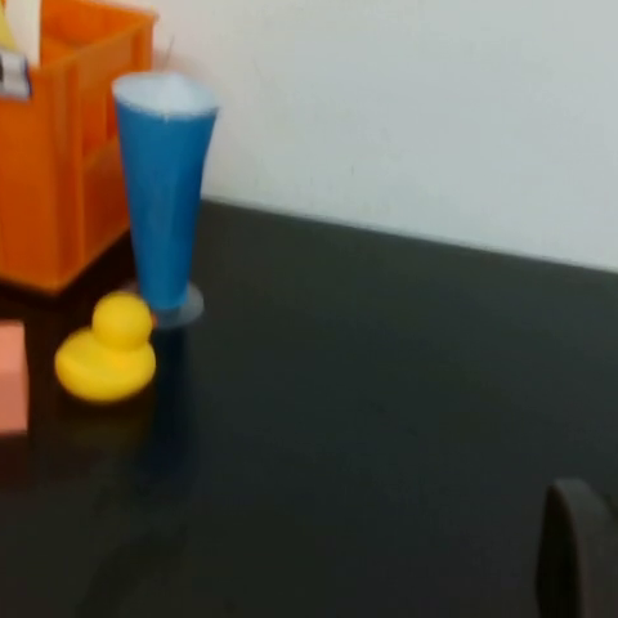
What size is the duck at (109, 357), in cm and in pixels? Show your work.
True size: about 5.5 cm
Edges: (75, 397), (148, 313)
Size in the image = sqrt((148 - 75)^2 + (397 - 313)^2) = 111 px
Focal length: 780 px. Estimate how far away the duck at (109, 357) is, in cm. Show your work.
Distance from the camera = focal length * true size / size in the image = 780 * 5.5 / 111 = 38.6 cm
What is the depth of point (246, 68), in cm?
54.7
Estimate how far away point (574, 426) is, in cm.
44.1
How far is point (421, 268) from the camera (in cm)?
55.8
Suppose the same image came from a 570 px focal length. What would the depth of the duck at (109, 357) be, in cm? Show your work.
Distance from the camera = focal length * true size / size in the image = 570 * 5.5 / 111 = 28.2 cm
